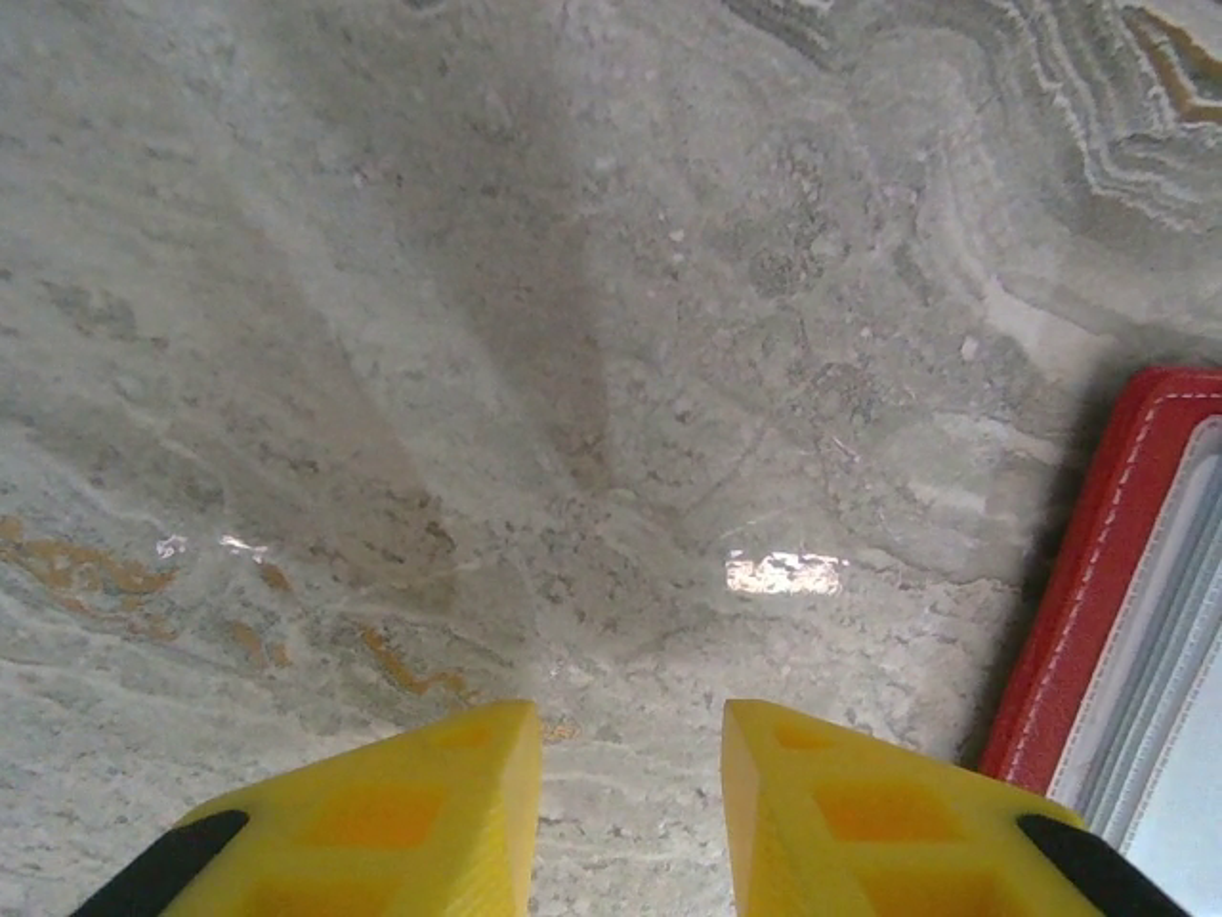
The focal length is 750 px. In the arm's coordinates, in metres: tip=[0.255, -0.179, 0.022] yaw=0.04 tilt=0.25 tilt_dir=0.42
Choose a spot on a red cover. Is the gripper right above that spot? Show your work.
Red cover: pixel (1165, 402)
Spot straight below the gripper: (613, 690)
Offset right in the picture ≈ 0.072 m
Offset up in the picture ≈ 0.038 m
Picture right, in the arm's axes = (cos(yaw), sin(yaw)) = (cos(0.04), sin(0.04)) = (0.999, 0.040)
Picture up, in the arm's axes = (-sin(yaw), cos(yaw)) = (-0.040, 0.999)
Move = offset right × picture right + offset up × picture up = 0.072 × (0.999, 0.040) + 0.038 × (-0.040, 0.999) = (0.070, 0.041) m
Target = tip + move = (0.255, -0.179) + (0.070, 0.041) = (0.325, -0.138) m
Distance to move = √(0.070² + 0.041²) = 0.081 m
Lined up (within 0.02 m)? 0.081 ≥ 0.02, so no
